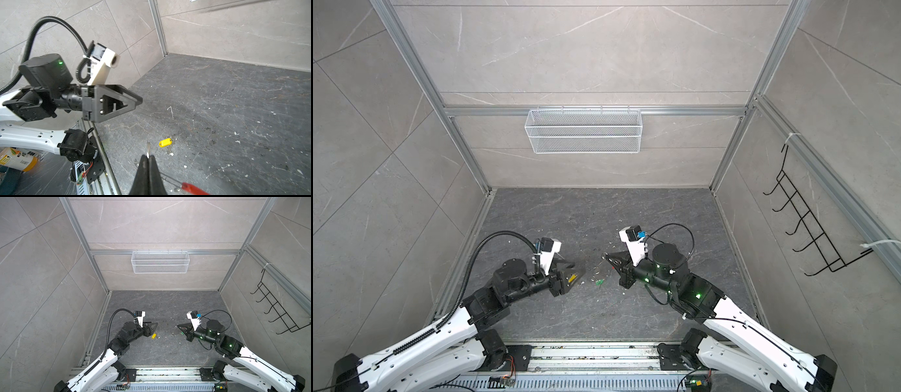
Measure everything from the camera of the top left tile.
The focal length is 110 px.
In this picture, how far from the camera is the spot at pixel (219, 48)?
57.7 cm
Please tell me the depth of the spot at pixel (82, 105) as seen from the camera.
21.1 cm
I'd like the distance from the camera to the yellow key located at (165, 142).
39.3 cm
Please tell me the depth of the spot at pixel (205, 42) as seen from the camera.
61.3 cm
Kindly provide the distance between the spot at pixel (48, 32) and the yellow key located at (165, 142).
68.7 cm
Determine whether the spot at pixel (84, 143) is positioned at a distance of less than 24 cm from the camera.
no
